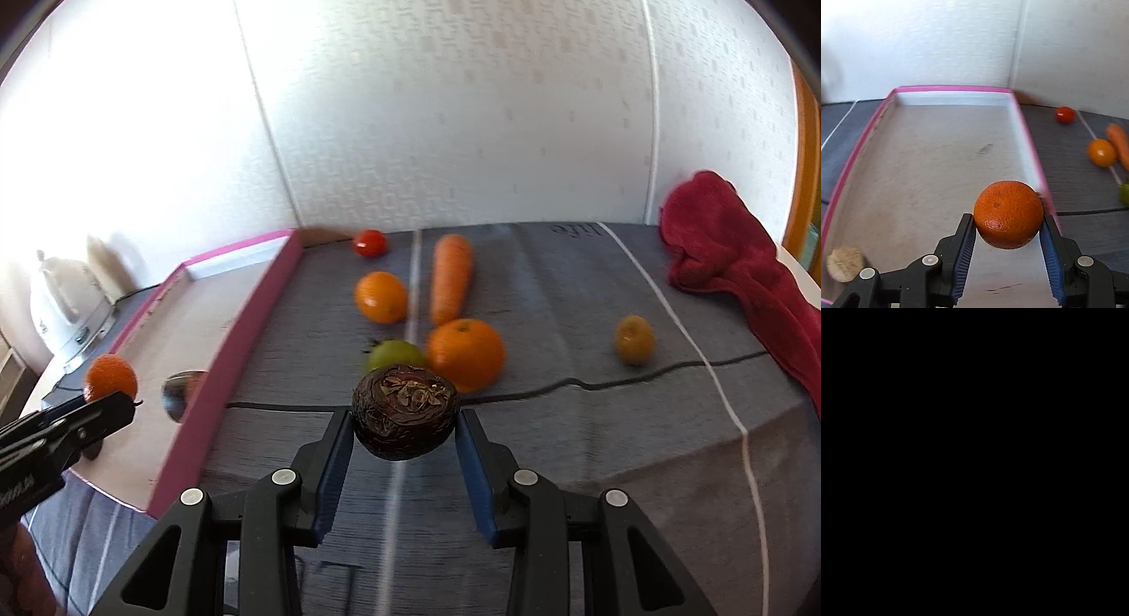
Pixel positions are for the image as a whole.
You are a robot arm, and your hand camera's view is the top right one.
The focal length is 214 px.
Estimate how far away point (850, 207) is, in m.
0.163
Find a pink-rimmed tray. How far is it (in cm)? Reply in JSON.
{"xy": [1028, 145], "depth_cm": 22.6}
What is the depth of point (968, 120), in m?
0.290
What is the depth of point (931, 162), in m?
0.224
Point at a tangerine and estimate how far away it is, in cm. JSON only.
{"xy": [1008, 214], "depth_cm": 10.2}
